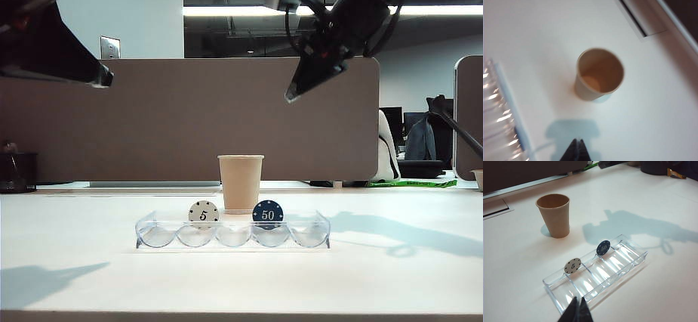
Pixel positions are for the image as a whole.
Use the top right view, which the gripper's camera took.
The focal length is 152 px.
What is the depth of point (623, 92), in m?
0.324
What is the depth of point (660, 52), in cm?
40.1
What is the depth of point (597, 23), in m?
0.381
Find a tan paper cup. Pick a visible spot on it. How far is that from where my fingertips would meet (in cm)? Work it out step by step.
Where the fingertips would meet: pixel (578, 139), depth ≈ 9.6 cm
Tan paper cup: pixel (599, 74), depth ≈ 29.8 cm
Ahead = object depth - fingertip depth = 29.8 - 9.6 = 20.2 cm
Right of the fingertips ≈ 2.2 cm
Down from the fingertips ≈ -4.8 cm
Straight-line distance = sqrt(ahead^2 + right^2 + down^2) = sqrt(20.2^2 + 2.2^2 + (-4.8)^2) = 20.9 cm
